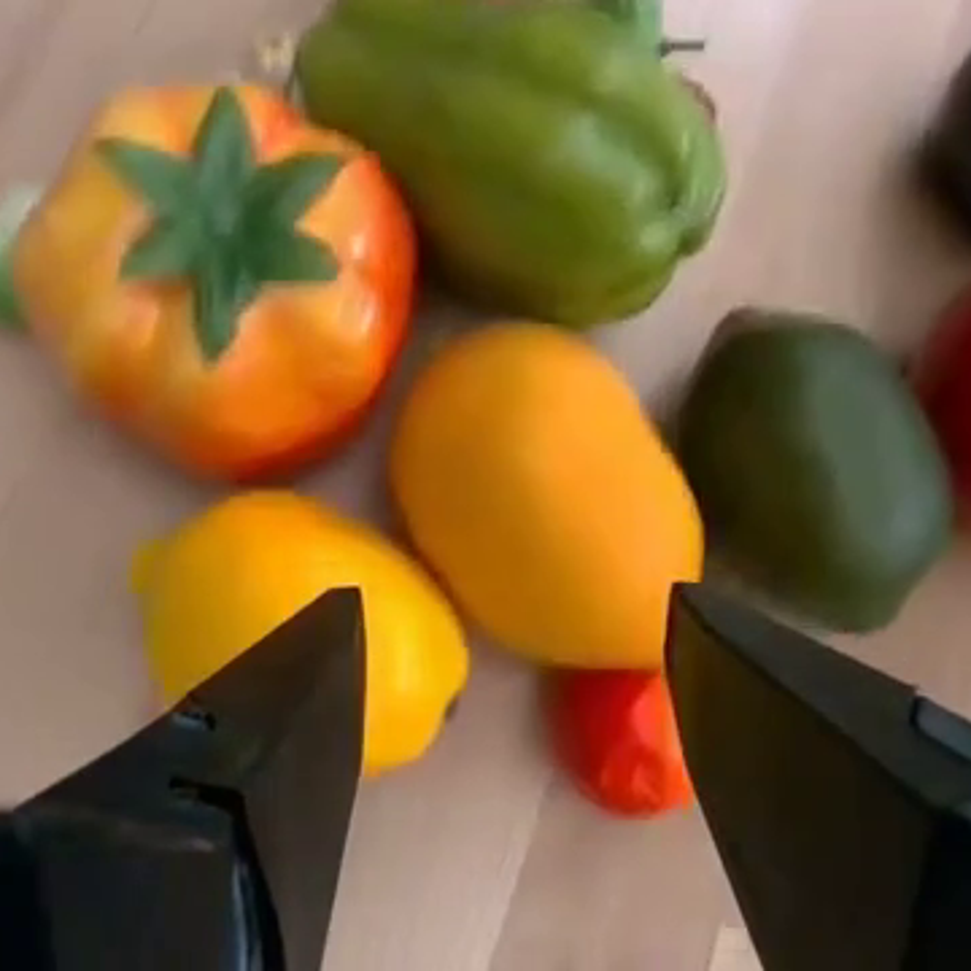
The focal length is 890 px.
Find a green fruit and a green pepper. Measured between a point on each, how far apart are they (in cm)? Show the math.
Green fruit: at (815, 467), depth ≈ 18.2 cm
Green pepper: at (516, 149), depth ≈ 16.7 cm
Offset in the image plane ≈ 8.7 cm
Depth offset = 18.2 − 16.7 = 1.5 cm
Distance = √(offset in the image plane² + depth offset²) = √(8.7² + 1.5²) = 8.8 cm
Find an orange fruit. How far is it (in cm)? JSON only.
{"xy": [540, 492], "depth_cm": 16.5}
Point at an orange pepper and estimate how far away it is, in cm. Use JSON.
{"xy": [214, 271], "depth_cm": 15.8}
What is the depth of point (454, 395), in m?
0.175
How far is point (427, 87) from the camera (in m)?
0.176
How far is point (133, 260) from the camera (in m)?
0.154
